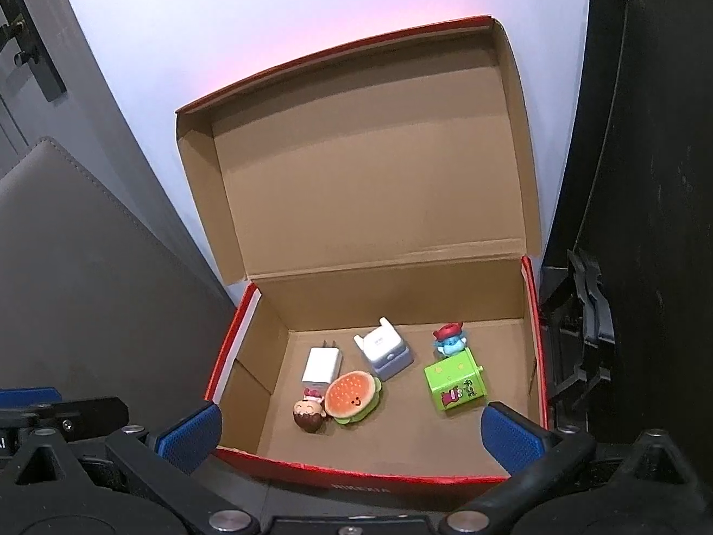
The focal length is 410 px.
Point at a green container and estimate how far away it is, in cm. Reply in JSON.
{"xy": [454, 378], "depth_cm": 38.1}
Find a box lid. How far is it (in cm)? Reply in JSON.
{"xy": [387, 148], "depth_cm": 36.3}
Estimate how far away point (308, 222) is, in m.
0.424
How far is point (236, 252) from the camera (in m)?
0.465
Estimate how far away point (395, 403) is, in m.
0.440
